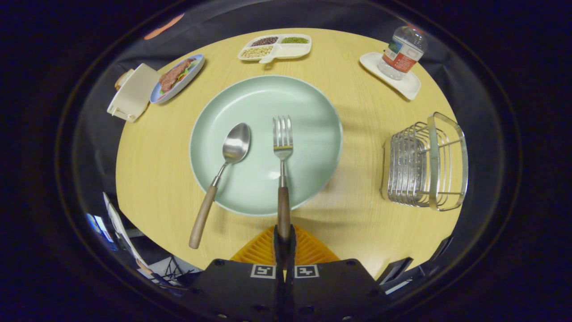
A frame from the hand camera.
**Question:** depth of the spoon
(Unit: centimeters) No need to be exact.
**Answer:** 18 centimetres.

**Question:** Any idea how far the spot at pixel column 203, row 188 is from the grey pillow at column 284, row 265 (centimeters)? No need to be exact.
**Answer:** I can't spot any grey pillow.

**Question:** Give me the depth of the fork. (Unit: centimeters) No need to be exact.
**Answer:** 18 centimetres.

